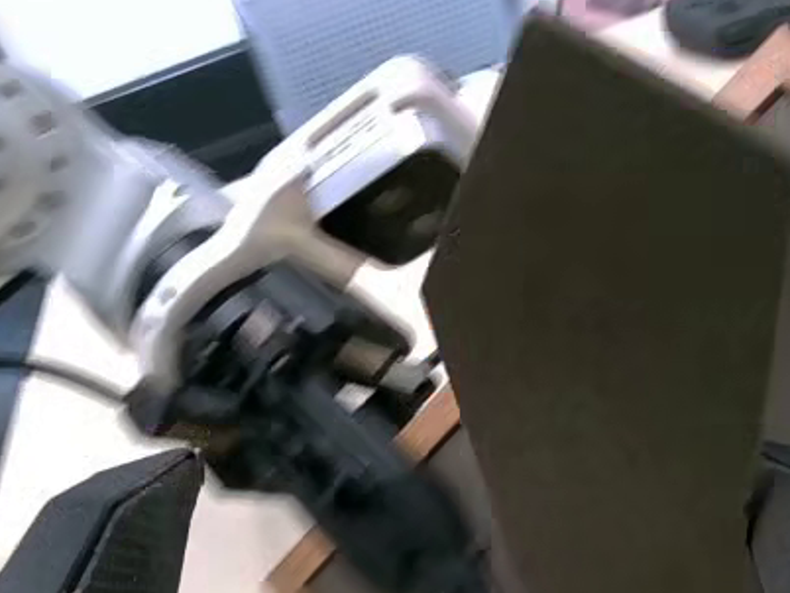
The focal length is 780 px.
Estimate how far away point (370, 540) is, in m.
0.185
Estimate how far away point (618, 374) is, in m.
0.098
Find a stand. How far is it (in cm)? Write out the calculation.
Position in the image: (614, 374)
Edge pixels: (441, 345), (766, 395)
Size in pixels = √((766 - 441)² + (395 - 345)²) = 329 px
Actual size ≈ 4.2 cm
Depth = focal length · actual size / size in pixels = 780 · 4.2 / 329 = 10.0 cm
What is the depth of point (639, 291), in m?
0.090
